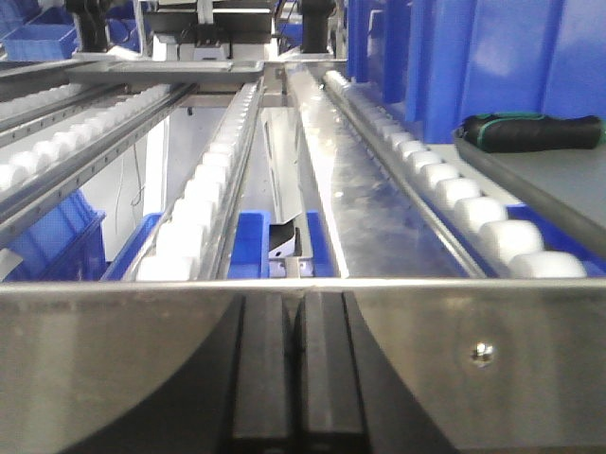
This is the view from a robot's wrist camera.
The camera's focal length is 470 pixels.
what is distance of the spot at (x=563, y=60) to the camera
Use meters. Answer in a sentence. The spot at (x=563, y=60) lies at roughly 0.36 m from the camera.
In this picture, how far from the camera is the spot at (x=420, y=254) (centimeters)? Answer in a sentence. The spot at (x=420, y=254) lies at roughly 24 cm from the camera.
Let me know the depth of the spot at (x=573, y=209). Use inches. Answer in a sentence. The spot at (x=573, y=209) has a depth from the camera of 10 in.
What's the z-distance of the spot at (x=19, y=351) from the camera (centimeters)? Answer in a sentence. The depth of the spot at (x=19, y=351) is 12 cm.
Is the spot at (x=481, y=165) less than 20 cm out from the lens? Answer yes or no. no
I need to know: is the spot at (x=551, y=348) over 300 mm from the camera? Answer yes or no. no
